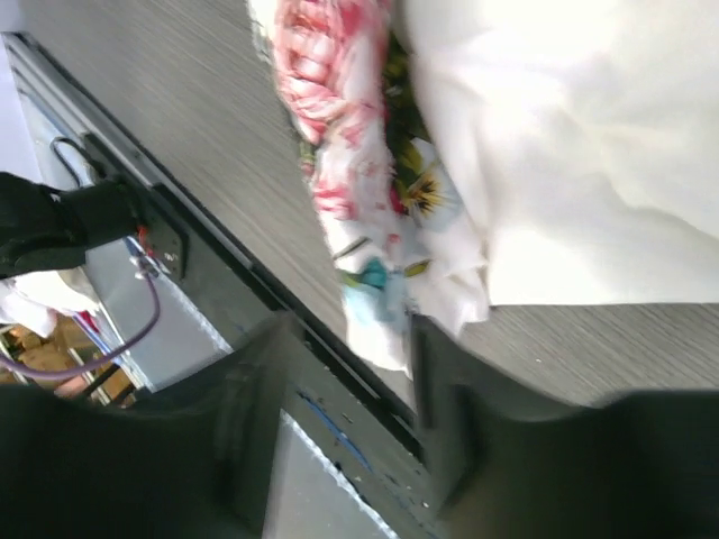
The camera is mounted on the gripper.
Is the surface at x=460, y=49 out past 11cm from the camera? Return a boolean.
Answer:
true
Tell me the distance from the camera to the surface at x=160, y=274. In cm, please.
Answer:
approximately 51.2cm
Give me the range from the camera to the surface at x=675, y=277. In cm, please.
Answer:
approximately 16.0cm
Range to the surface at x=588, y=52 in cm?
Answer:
approximately 15.0cm
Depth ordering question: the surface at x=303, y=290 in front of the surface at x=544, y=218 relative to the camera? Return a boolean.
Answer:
false
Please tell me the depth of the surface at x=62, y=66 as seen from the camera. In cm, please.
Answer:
approximately 47.3cm
